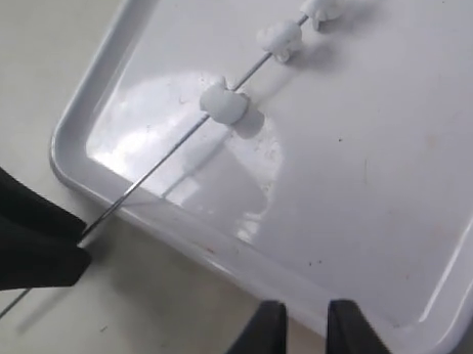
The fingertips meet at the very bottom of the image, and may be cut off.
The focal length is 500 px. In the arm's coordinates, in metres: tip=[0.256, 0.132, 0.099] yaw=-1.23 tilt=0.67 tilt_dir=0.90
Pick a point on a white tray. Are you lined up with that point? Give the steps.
White tray: pixel (378, 192)
Going straight down, the gripper lands at: (402, 322)
Gap right in the picture ≈ -0.011 m
Gap up in the picture ≈ 0.060 m
Picture right, in the arm's axes = (cos(yaw), sin(yaw)) = (cos(-1.23), sin(-1.23)) = (0.334, -0.942)
Picture up, in the arm's axes = (-sin(yaw), cos(yaw)) = (0.942, 0.334)
Move = gap right × picture right + gap up × picture up = -0.011 × (0.334, -0.942) + 0.060 × (0.942, 0.334) = (0.053, 0.030) m
New position = tip + move = (0.256, 0.132) + (0.053, 0.030) = (0.309, 0.162) m
Length of the move = √(0.053² + 0.030²) = 0.061 m
Lined up (within 0.02 m)? 0.061 ≥ 0.02, so no
